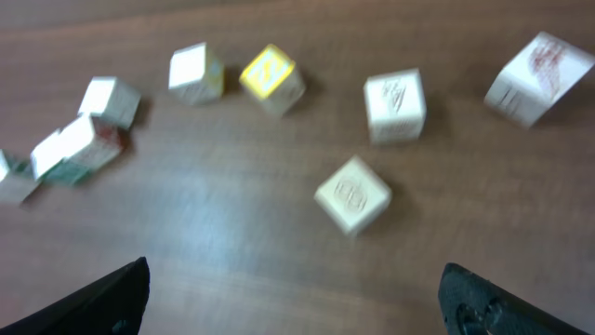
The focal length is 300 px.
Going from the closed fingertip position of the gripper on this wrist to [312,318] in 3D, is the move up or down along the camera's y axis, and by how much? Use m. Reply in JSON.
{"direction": "down", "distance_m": 0.057}

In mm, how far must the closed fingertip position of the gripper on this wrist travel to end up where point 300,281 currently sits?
103

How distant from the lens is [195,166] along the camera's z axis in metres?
0.238

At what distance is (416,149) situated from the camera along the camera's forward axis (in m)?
0.195

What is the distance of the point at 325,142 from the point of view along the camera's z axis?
21.3cm

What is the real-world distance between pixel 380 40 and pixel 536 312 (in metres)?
0.205

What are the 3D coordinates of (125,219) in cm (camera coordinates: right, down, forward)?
(-13.7, 4.2, 24.2)

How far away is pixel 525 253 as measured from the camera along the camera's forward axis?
16.2 centimetres

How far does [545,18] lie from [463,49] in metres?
0.052

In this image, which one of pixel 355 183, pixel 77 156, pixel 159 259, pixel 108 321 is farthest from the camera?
pixel 77 156

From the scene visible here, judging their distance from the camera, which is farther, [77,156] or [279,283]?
[77,156]

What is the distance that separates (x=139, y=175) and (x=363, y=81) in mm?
195

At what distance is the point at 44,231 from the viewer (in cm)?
26.2

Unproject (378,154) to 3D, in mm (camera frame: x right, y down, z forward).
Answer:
(56, -9, 200)

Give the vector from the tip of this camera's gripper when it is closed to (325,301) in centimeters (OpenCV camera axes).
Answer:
(1.9, 4.7, 8.8)

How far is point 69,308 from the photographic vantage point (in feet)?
0.210

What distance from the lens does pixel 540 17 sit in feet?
0.645

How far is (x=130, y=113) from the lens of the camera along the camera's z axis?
265 mm

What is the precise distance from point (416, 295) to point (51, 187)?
12.45 inches

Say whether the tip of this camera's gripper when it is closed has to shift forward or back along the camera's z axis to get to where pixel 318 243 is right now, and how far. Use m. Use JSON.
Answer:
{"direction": "forward", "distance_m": 0.099}

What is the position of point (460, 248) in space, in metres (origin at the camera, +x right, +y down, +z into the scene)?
(0.095, 0.047, 0.171)

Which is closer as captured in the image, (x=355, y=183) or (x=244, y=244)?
(x=355, y=183)

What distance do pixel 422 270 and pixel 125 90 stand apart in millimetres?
267

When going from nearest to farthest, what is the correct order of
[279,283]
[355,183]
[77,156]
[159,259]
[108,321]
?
1. [108,321]
2. [355,183]
3. [279,283]
4. [159,259]
5. [77,156]

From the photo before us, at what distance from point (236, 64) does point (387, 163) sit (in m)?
0.151

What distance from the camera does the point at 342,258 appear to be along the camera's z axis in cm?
18.7
